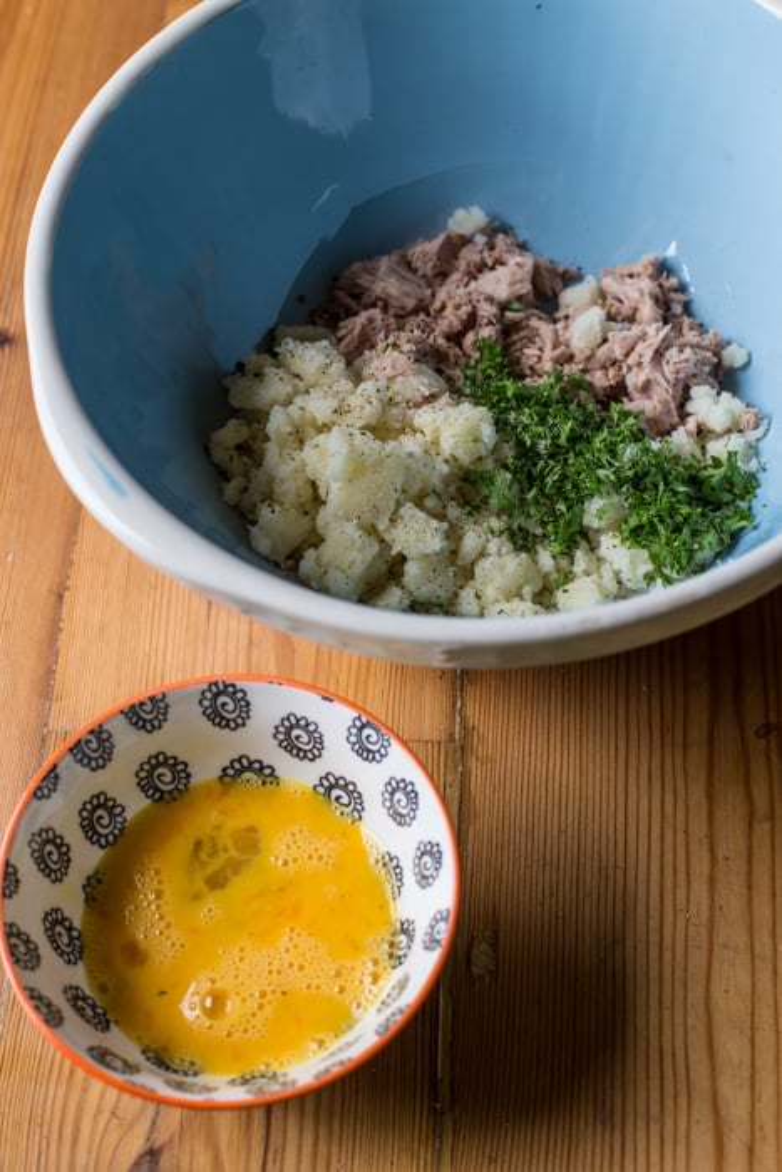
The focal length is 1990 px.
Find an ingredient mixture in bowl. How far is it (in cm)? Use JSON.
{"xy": [491, 434], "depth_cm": 59.8}
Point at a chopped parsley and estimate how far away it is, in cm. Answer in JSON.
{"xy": [598, 469], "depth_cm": 59.8}
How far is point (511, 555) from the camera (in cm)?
58.7
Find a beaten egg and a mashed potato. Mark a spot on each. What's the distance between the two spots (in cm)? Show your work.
Beaten egg: at (240, 926), depth ≈ 55.0 cm
Mashed potato: at (401, 491), depth ≈ 58.5 cm
Difference in the image plane ≈ 13.0 cm
Depth difference = 58.5 - 55.0 = 3.5 cm
Distance = √(difference in the image plane² + depth difference²) = √(13.0² + 3.5²) = 13.5 cm
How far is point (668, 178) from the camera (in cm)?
65.3
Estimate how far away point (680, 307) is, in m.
0.651
